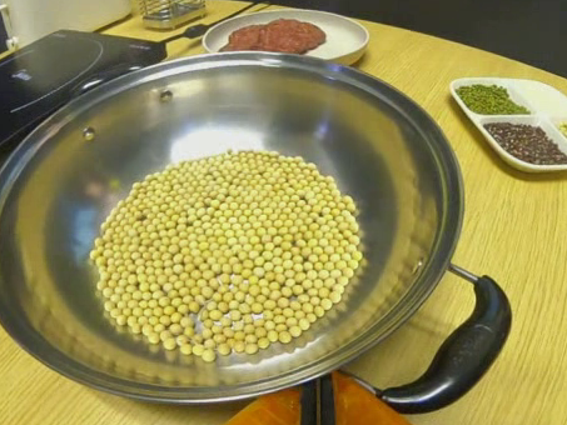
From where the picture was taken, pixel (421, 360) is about 199mm away.
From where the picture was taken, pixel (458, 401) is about 179mm away.
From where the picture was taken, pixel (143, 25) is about 594mm away.
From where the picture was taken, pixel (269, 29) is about 466mm away.
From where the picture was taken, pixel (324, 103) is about 276mm away.
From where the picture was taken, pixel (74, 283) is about 213mm away.
